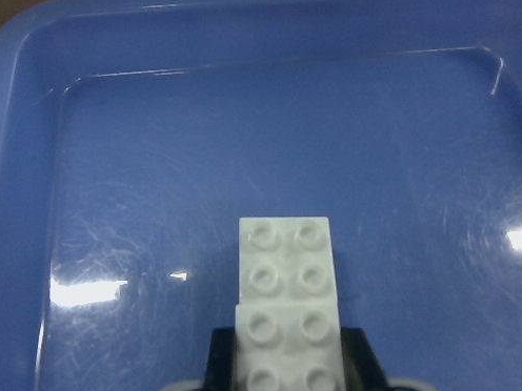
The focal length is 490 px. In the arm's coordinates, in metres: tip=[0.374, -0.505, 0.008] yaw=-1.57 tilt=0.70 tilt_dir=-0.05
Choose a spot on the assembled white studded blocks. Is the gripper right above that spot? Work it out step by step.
Assembled white studded blocks: pixel (284, 267)
Spot straight below the gripper: (288, 362)
Offset right in the picture ~ -0.002 m
Offset up in the picture ~ 0.028 m
Picture right, in the arm's axes = (cos(yaw), sin(yaw)) = (cos(-1.57), sin(-1.57)) = (0.001, -1.000)
Picture up, in the arm's axes = (-sin(yaw), cos(yaw)) = (1.000, 0.001)
Move = offset right * picture right + offset up * picture up = -0.002 * (0.001, -1.000) + 0.028 * (1.000, 0.001) = (0.028, 0.002) m
Goal = tip + move = (0.374, -0.505) + (0.028, 0.002) = (0.402, -0.503) m
Length of the move = sqrt(0.028**2 + 0.002**2) = 0.028 m
Lined up (within 0.02 m)? 0.028 >= 0.02, so no
